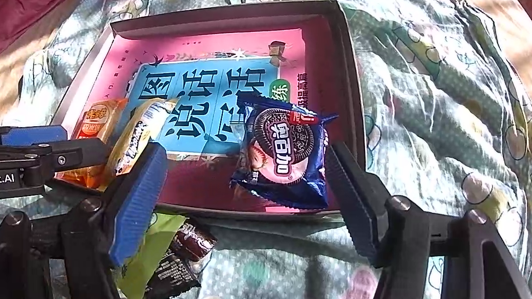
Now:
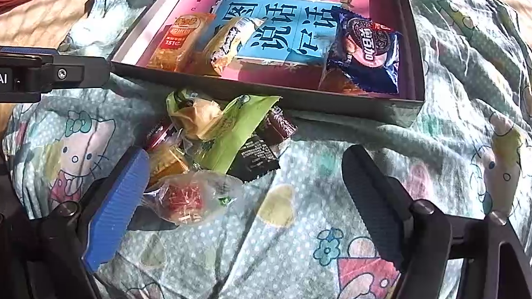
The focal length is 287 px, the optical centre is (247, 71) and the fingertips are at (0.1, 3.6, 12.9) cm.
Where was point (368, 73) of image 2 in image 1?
[285, 187]
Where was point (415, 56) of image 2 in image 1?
[359, 126]
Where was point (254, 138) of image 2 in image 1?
[170, 257]
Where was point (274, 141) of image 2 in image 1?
[192, 259]
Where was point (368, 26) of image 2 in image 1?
[283, 119]
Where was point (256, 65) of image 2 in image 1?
[170, 162]
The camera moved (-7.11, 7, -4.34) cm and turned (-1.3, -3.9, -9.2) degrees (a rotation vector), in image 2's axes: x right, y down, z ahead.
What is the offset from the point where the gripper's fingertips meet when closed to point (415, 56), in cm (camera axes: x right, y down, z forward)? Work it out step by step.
Same point in image 1: (359, 126)
Lens distortion: too large to triangulate
Depth by eye ≈ 24.0 cm
Right of the camera ≈ 16.0 cm
Down from the camera ≈ -1.5 cm
Offset = (right, down, depth) - fingertips = (16.0, -1.5, 24.0) - (0.1, 3.6, 12.9) = (15.9, -5.1, 11.1) cm
Would closing now pinch that exact spot? no
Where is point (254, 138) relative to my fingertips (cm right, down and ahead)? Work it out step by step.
Same point in image 1: (170, 257)
Lens distortion: too large to triangulate
Depth by eye ≈ 22.3 cm
Right of the camera = (x - centre x) × depth / focal length = (254 - 247) × 22.3 / 287 = 0.5 cm
Down from the camera = (y - centre y) × depth / focal length = (138 - 71) × 22.3 / 287 = 5.2 cm
Offset = (right, down, depth) - fingertips = (0.5, 5.2, 22.3) - (0.1, 3.6, 12.9) = (0.4, 1.6, 9.4) cm
Would closing now pinch that exact spot? no
